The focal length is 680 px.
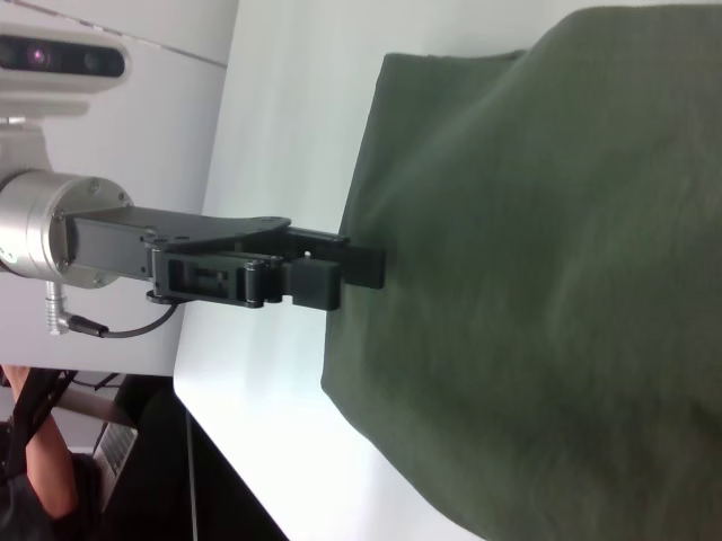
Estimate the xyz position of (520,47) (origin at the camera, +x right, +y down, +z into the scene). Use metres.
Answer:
(0.080, -0.118, 0.360)

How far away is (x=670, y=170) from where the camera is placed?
0.245m

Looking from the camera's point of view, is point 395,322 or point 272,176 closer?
point 395,322

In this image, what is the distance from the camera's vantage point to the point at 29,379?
164.7 cm

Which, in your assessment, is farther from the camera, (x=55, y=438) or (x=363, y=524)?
(x=55, y=438)

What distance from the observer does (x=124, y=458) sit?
72.70 inches

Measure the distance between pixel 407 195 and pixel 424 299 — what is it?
0.058 meters

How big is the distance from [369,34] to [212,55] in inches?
17.85

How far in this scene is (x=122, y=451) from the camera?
185.3cm

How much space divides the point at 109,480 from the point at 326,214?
162.5 cm

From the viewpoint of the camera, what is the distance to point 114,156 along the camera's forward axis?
88.0 centimetres

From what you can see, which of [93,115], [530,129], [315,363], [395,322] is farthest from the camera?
[93,115]

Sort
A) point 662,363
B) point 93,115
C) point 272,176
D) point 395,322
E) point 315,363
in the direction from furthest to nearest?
1. point 93,115
2. point 272,176
3. point 315,363
4. point 395,322
5. point 662,363

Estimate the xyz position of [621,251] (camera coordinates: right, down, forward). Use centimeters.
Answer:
(9.3, -0.8, 25.3)

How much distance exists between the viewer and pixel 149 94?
2.894ft

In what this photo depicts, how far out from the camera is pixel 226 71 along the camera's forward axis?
92.0 cm

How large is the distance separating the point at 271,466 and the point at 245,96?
0.418 m

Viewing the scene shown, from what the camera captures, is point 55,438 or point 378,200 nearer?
point 378,200

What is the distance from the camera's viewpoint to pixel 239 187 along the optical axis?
74.0 centimetres

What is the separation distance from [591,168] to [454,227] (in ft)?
0.255

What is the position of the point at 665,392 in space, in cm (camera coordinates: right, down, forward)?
(10.2, 4.1, 23.8)

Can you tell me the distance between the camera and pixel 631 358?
246 mm

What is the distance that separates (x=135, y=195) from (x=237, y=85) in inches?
8.53
